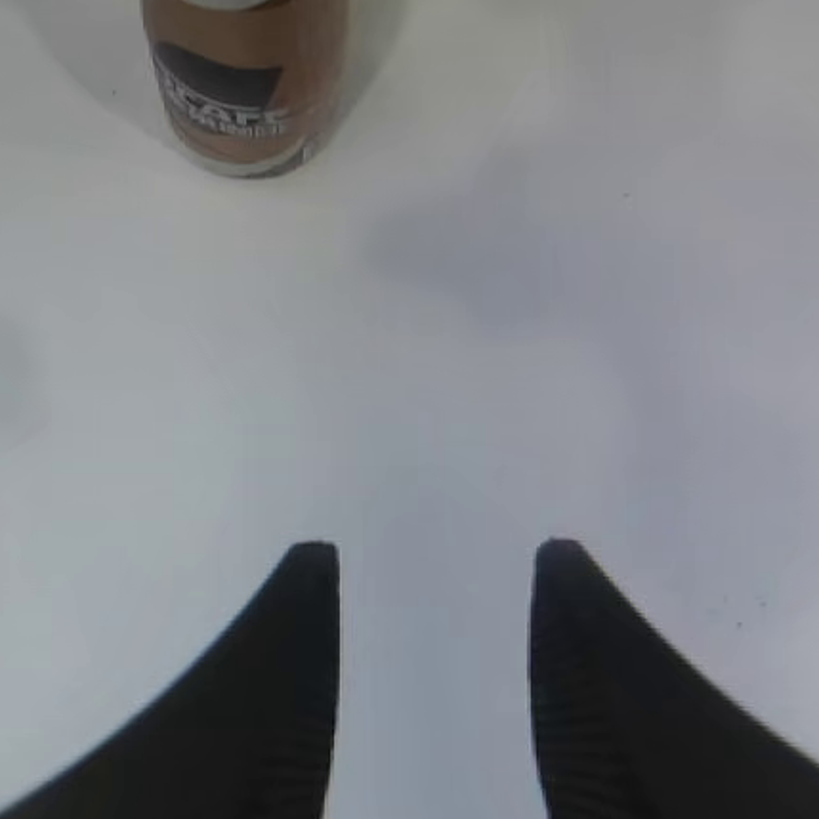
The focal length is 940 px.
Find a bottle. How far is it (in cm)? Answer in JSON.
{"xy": [241, 10], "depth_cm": 23.0}
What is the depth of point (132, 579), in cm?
30.9
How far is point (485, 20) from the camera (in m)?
0.356
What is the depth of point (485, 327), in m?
0.340
